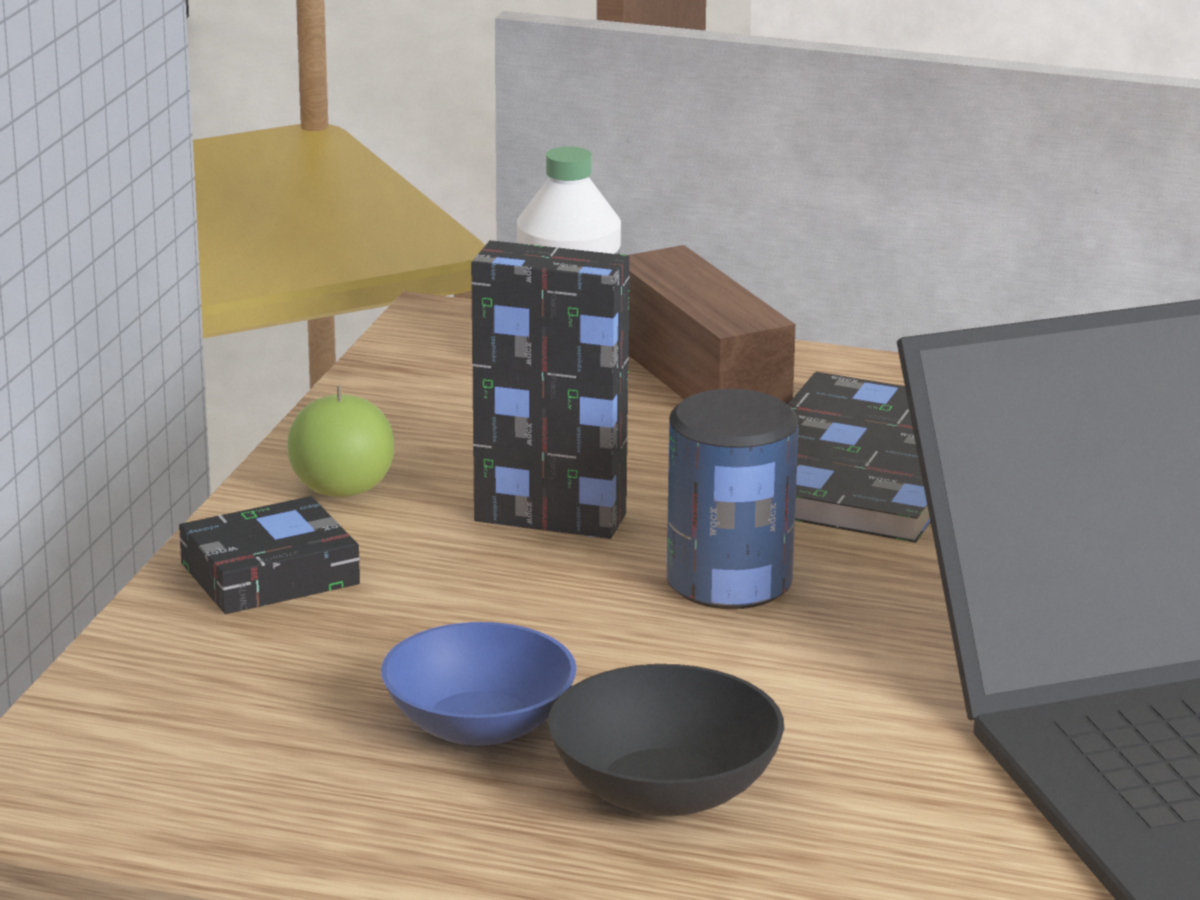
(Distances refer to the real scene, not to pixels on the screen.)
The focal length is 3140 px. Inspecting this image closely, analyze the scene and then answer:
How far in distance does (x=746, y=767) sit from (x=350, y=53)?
3356 millimetres

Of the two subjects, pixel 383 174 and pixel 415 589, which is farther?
pixel 383 174

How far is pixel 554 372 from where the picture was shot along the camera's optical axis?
185.4 centimetres

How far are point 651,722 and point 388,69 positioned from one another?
317.8 centimetres

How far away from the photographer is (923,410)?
170.3 centimetres

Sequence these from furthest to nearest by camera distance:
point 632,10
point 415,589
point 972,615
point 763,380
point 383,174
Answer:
point 632,10
point 383,174
point 763,380
point 415,589
point 972,615

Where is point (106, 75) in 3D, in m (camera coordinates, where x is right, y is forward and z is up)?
(-0.331, 2.102, 0.251)

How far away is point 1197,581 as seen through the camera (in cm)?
172.8

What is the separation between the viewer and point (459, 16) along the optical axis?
498.5 centimetres

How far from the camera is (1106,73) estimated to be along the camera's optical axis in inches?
90.30

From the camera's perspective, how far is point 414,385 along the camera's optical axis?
2.094m

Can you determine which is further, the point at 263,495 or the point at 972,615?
the point at 263,495

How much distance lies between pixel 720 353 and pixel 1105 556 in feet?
1.246

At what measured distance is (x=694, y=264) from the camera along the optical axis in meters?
2.126

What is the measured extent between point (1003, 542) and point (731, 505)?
6.49 inches

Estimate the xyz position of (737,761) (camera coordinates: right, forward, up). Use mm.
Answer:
(72, 1640, -163)

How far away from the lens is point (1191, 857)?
5.102ft
